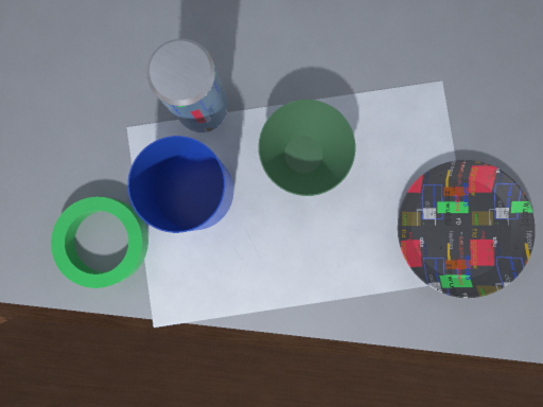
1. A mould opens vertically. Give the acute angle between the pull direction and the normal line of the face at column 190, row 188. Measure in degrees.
0
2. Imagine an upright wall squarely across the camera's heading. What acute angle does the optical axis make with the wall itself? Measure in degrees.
2
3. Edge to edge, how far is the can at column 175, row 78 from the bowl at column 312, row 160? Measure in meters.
0.053
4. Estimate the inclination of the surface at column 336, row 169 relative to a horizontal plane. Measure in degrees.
57
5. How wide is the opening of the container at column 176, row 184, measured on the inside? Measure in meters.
0.096
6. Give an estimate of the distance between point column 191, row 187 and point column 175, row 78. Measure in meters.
0.148
